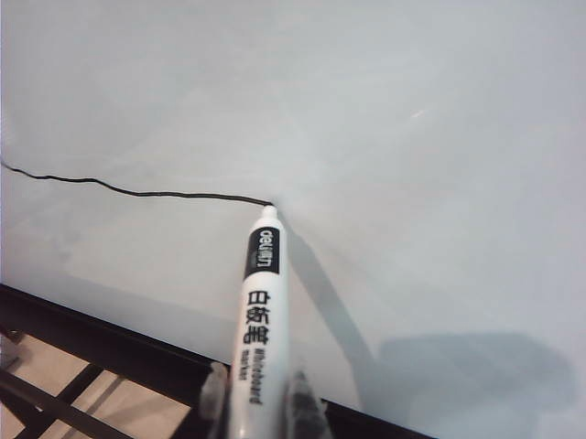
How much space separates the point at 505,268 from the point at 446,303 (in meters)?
0.032

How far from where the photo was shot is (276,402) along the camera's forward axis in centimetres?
8.3

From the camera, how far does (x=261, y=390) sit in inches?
3.38

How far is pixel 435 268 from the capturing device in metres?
0.177

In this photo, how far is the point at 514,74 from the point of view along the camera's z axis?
0.126m

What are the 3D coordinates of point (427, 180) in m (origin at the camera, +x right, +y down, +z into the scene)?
(0.049, -0.014, 0.157)

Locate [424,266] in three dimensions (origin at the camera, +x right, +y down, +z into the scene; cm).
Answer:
(5.4, 2.1, 18.0)

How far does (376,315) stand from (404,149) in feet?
0.301

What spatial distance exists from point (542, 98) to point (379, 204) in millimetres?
69

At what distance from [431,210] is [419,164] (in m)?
0.020

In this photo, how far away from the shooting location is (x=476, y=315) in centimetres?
18.1

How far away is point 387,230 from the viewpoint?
178mm

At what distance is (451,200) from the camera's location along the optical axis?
6.19 inches

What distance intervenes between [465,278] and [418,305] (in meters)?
0.029

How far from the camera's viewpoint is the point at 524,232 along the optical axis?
151mm

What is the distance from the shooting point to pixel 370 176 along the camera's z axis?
6.61 inches

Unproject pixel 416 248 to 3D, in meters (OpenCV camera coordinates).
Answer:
(0.050, 0.013, 0.176)
